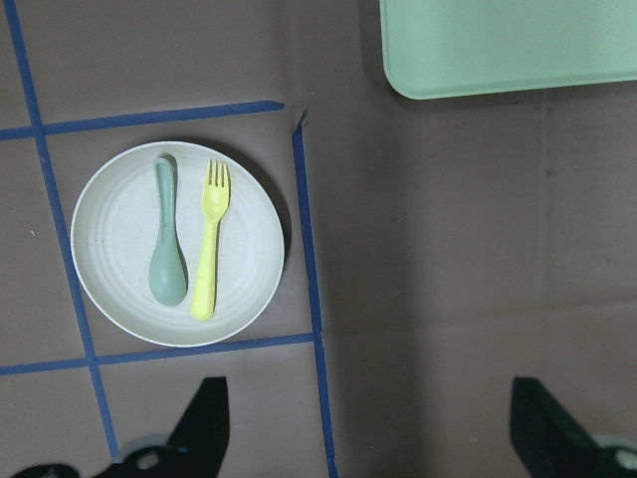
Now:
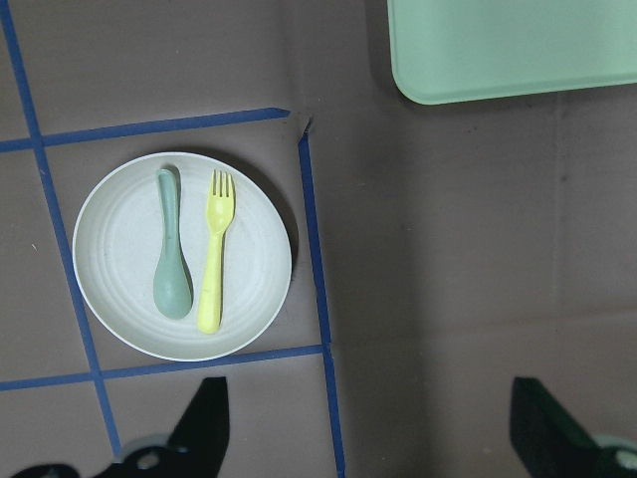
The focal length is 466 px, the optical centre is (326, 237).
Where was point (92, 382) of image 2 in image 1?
[87, 368]
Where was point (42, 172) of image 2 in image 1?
[42, 160]
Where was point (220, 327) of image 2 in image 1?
[214, 314]
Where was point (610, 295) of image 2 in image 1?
[594, 288]
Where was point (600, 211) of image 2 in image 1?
[584, 206]
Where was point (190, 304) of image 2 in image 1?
[185, 291]
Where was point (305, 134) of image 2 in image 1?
[299, 127]
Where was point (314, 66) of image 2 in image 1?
[308, 60]
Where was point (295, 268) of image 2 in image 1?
[287, 257]
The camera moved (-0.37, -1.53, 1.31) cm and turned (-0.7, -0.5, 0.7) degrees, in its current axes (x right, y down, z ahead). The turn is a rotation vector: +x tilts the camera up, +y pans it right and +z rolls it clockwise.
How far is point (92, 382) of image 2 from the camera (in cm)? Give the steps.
Same point in image 1: (87, 368)
Lens distortion: small
With the camera's turn undone = (87, 368) rotated by (0.7, 0.5, -0.7) degrees = (94, 364)
Parallax in y = 364 − 382 = -18 px
Pixels from centre = 364 − 237 = 127 px
Depth = (focal length × move down − pixels from centre × move ahead) ÷ parallax = (466 × (-1.53) − 127 × 1.31) ÷ (-18) = (-712.98 − 166.37) ÷ (-18) = -879.35 ÷ (-18) = 48.9 cm
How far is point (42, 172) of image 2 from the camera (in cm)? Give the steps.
Same point in image 1: (42, 160)
Lens distortion: small
With the camera's turn undone = (42, 160) rotated by (0.7, 0.5, -0.7) degrees = (46, 158)
Parallax in y = 158 − 172 = -14 px
Pixels from centre = 158 − 237 = -79 px
Depth = (focal length × move down − pixels from centre × move ahead) ÷ parallax = (466 × (-1.53) − (-79) × 1.31) ÷ (-14) = (-712.98 − (-103.49)) ÷ (-14) = -609.49 ÷ (-14) = 43.5 cm
